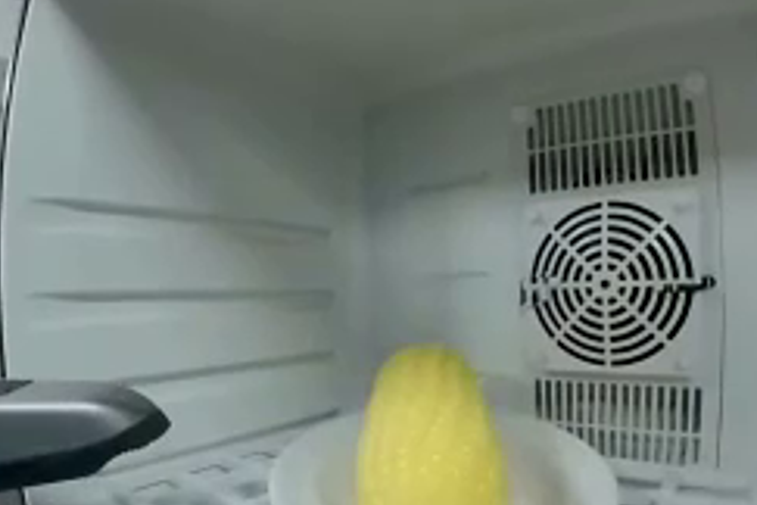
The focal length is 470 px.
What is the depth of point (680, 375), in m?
0.20
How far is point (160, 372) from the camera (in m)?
0.20
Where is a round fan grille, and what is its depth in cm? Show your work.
Position in the image: (615, 282)
Edges: (576, 357), (649, 209)
Size in the image = √((649 - 576)² + (357 - 209)²) = 165 px
Real size ≈ 8.0 cm
Depth = focal length × real size / size in the image = 470 × 8.0 / 165 = 22.8 cm
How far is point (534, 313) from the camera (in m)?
0.24
